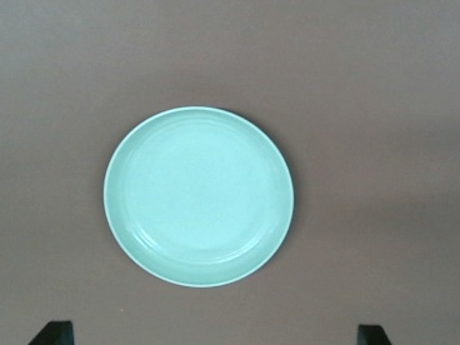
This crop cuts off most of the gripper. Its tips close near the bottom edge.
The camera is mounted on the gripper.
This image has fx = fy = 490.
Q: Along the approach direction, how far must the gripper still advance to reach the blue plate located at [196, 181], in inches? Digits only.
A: 14.3
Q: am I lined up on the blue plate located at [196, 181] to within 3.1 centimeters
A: No.
